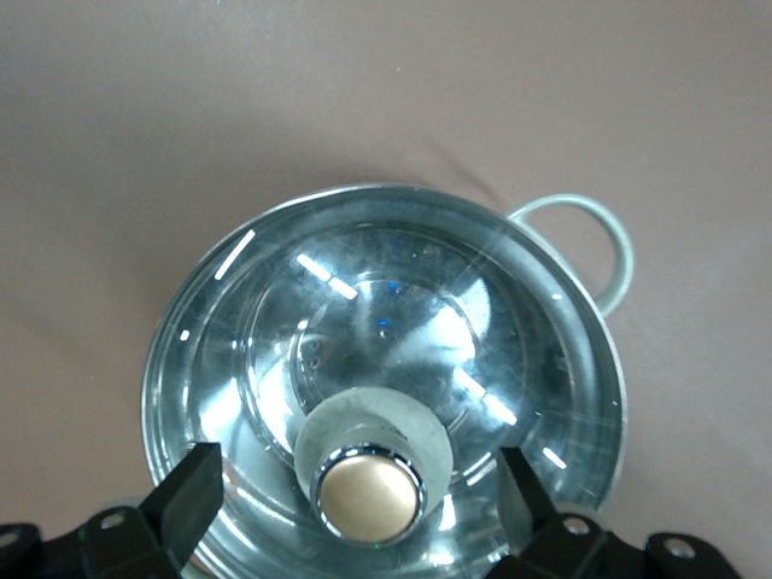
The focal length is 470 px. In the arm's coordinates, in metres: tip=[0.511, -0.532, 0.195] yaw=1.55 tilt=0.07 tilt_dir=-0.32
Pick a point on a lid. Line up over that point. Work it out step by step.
Lid: at (374, 337)
Going straight down, the gripper lands at: (361, 463)
Gap right in the picture ≈ -0.005 m (measured parallel to the ground, though from here the point appears right of the landing spot)
Gap up in the picture ≈ 0.003 m
Picture right, in the arm's axes = (cos(yaw), sin(yaw)) = (cos(1.55), sin(1.55)) = (0.021, 1.000)
Picture up, in the arm's axes = (-sin(yaw), cos(yaw)) = (-1.000, 0.021)
Move = gap right × picture right + gap up × picture up = -0.005 × (0.021, 1.000) + 0.003 × (-1.000, 0.021) = (-0.003, -0.005) m
Target = tip + move = (0.511, -0.532) + (-0.003, -0.005) = (0.508, -0.537) m
Length of the move = √((-0.003)² + (-0.005)²) = 0.006 m
Lined up before the move (within 0.02 m)? 0.006 < 0.02, so yes
